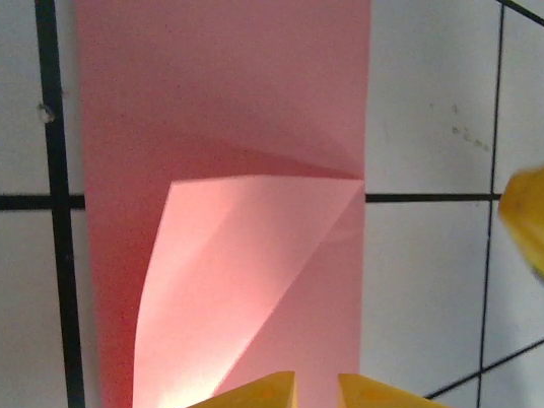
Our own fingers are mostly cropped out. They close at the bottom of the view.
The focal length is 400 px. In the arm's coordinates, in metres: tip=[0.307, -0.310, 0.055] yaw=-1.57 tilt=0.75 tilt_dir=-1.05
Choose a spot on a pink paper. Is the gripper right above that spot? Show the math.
Pink paper: at (200, 90)
Going straight down, the gripper lands at: (225, 339)
Gap right in the image: about -0.006 m
Gap up in the image: about 0.076 m
Image right, in the arm's axes = (cos(yaw), sin(yaw)) = (cos(-1.57), sin(-1.57)) = (0.001, -1.000)
Image up, in the arm's axes = (-sin(yaw), cos(yaw)) = (1.000, 0.001)
Move = gap right * image right + gap up * image up = -0.006 * (0.001, -1.000) + 0.076 * (1.000, 0.001) = (0.076, 0.006) m
New position = tip + move = (0.307, -0.310) + (0.076, 0.006) = (0.383, -0.304) m
Distance to move = sqrt(0.076^2 + 0.006^2) = 0.076 m
Lined up (within 0.02 m)? 0.076 >= 0.02, so no
